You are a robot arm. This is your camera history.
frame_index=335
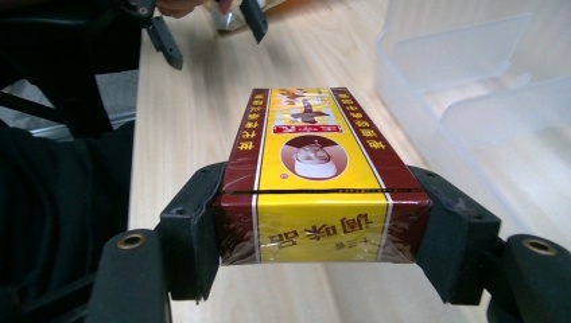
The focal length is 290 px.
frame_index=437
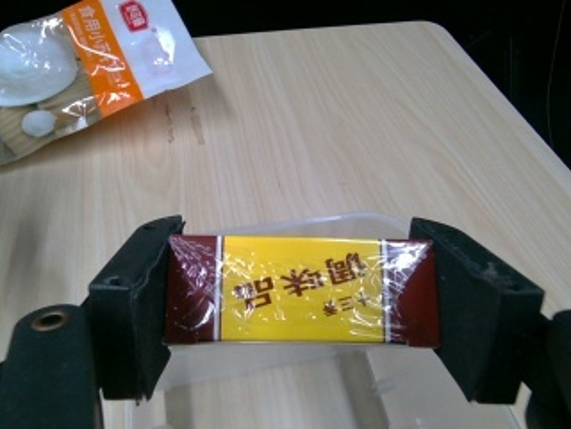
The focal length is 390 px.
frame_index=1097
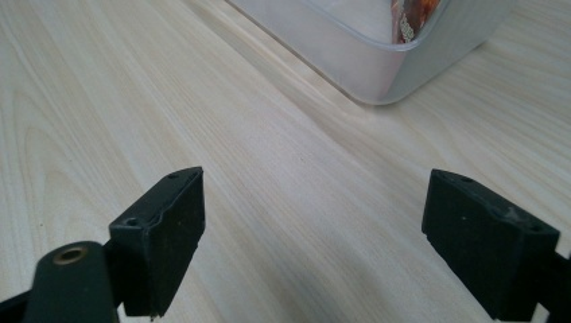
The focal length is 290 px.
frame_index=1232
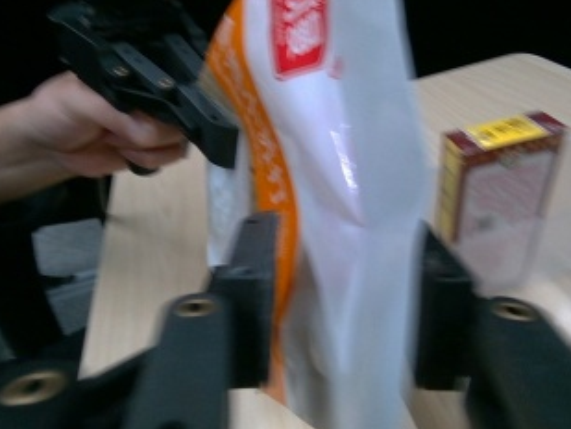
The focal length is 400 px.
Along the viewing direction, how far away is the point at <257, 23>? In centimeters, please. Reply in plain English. Roughly 11.6 cm from the viewpoint.
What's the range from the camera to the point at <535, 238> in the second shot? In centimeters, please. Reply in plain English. The camera is 30.8 cm from the point at <535, 238> in the second shot.
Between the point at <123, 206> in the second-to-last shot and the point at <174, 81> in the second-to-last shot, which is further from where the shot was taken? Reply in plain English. The point at <174, 81> in the second-to-last shot is more distant.
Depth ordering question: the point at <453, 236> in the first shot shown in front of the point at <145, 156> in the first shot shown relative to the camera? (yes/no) Yes
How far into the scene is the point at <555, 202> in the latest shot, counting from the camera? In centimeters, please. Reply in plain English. The camera is 27.6 cm from the point at <555, 202> in the latest shot.
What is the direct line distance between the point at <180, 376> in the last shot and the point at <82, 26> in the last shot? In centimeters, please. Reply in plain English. About 21.2 cm.
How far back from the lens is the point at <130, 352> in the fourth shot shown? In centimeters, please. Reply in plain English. 30.0 cm from the camera.
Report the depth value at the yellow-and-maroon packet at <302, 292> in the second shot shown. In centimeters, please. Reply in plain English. It's about 8.1 cm away.
